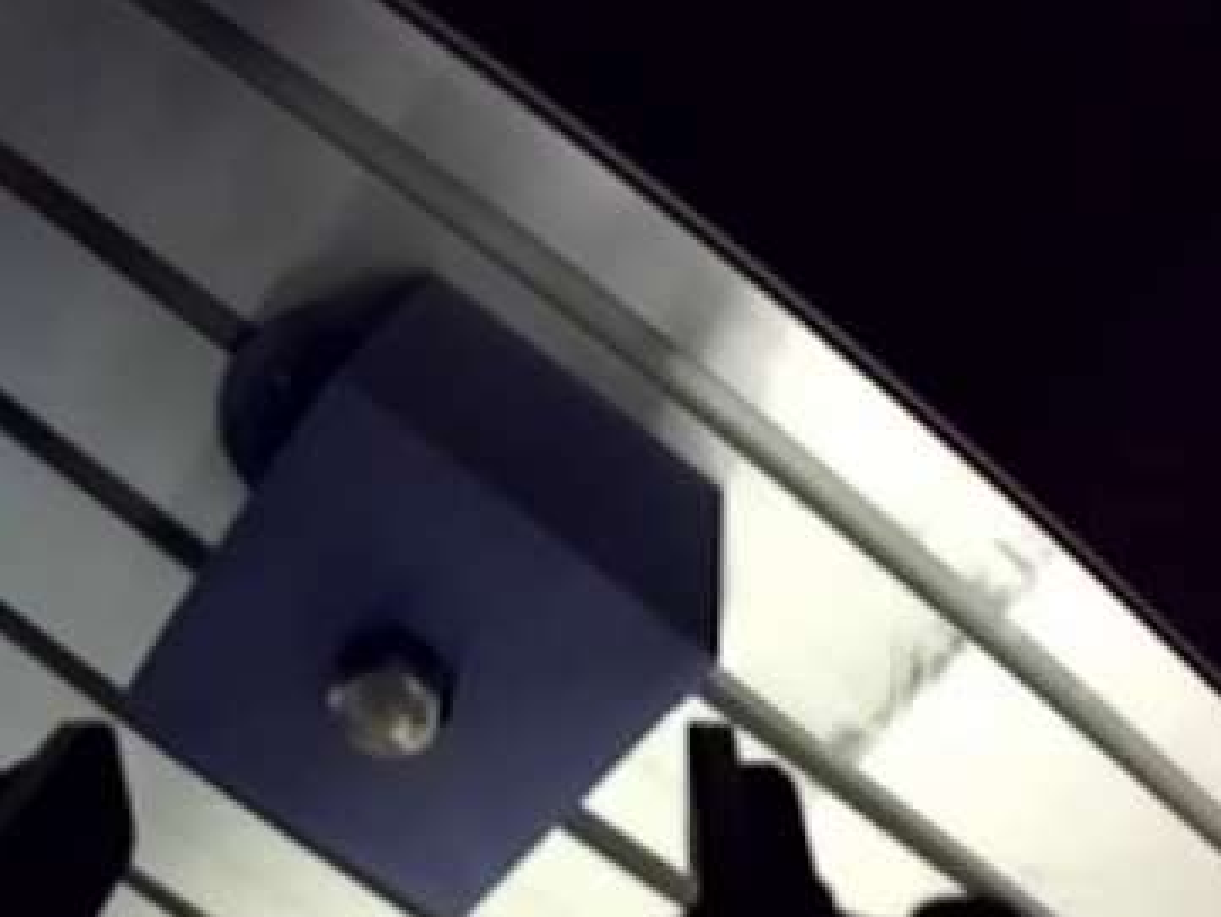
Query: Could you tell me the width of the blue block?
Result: around 73 millimeters
